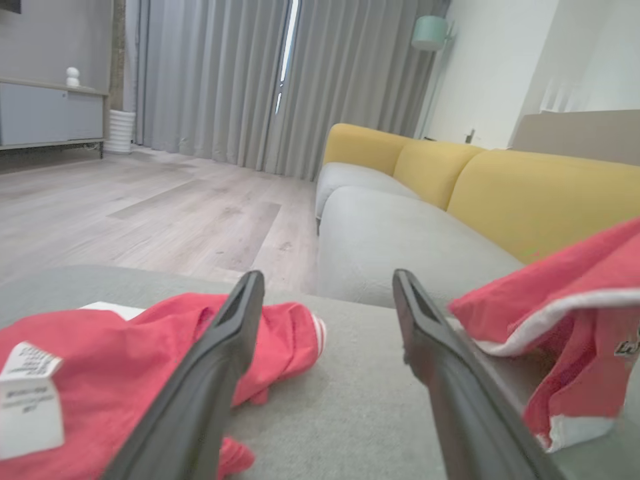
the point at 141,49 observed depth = 3.28 metres
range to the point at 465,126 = 2.34 metres
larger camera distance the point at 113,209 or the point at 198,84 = the point at 198,84
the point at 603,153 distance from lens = 1.17 metres
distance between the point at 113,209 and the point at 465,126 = 2.28 metres
